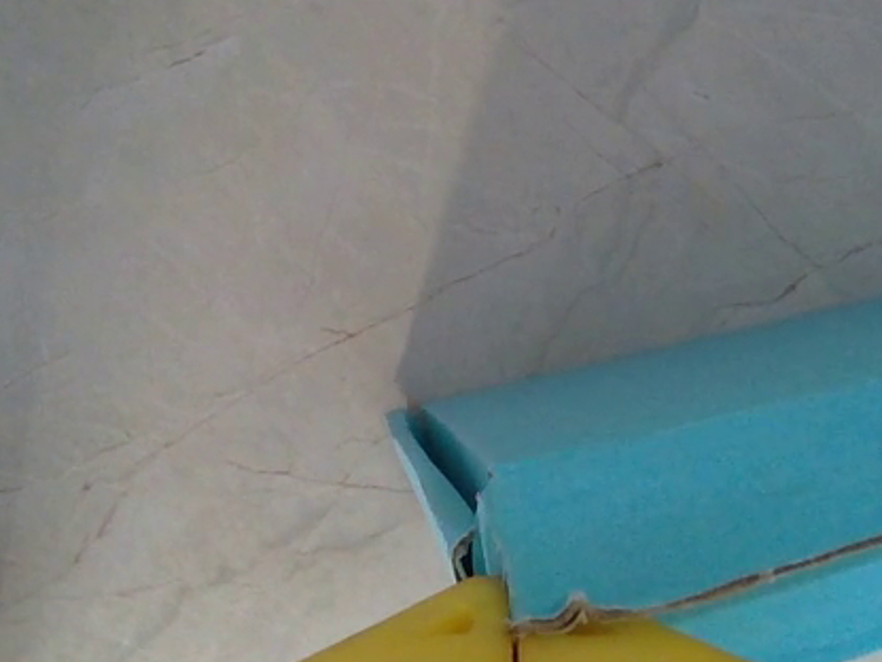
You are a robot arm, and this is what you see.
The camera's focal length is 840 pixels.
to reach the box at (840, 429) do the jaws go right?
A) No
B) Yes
B)
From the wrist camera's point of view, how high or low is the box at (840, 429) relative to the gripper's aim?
Up 15 millimetres
